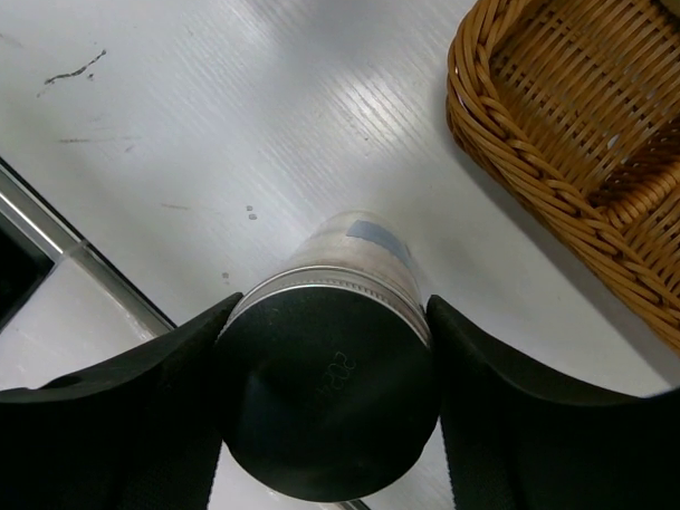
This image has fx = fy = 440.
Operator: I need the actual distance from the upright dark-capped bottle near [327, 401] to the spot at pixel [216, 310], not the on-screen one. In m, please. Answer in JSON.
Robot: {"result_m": 0.045}
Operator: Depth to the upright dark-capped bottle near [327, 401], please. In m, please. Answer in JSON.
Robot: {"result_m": 0.101}
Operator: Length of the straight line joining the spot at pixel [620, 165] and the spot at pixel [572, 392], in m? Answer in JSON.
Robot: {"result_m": 0.194}
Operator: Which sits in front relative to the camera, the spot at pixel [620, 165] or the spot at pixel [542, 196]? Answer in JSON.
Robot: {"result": "spot at pixel [542, 196]"}
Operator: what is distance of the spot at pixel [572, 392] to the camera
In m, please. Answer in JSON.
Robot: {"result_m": 0.069}
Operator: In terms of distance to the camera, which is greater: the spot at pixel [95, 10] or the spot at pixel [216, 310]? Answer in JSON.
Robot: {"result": "spot at pixel [95, 10]"}
